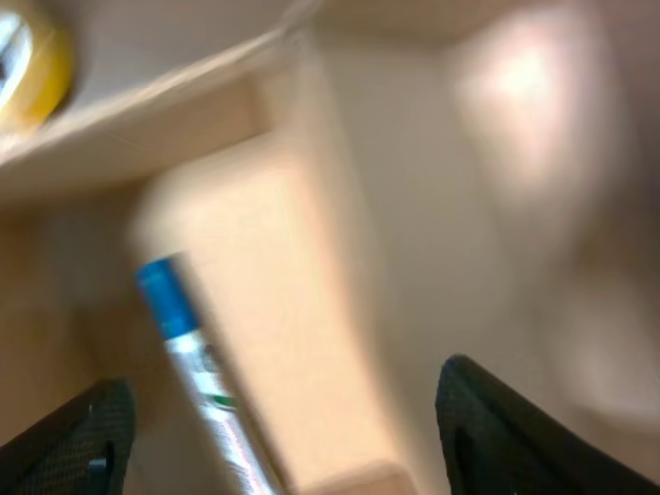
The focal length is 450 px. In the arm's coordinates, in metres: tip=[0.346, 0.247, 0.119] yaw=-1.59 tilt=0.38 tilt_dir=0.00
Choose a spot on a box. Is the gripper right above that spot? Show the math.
Box: pixel (341, 160)
Going straight down, the gripper lands at: (279, 302)
Error right in the image ≈ 0.032 m
Error up in the image ≈ 0.072 m
Image right, in the arm's axes = (cos(yaw), sin(yaw)) = (cos(-1.59), sin(-1.59)) = (-0.019, -1.000)
Image up, in the arm's axes = (-sin(yaw), cos(yaw)) = (1.000, -0.019)
Move = error right × image right + error up × image up = 0.032 × (-0.019, -1.000) + 0.072 × (1.000, -0.019) = (0.071, -0.033) m
New position = tip + move = (0.346, 0.247) + (0.071, -0.033) = (0.417, 0.214) m
Distance to move = √(0.071² + (-0.033)²) = 0.078 m
Lined up (within 0.02 m)? 0.078 ≥ 0.02, so no
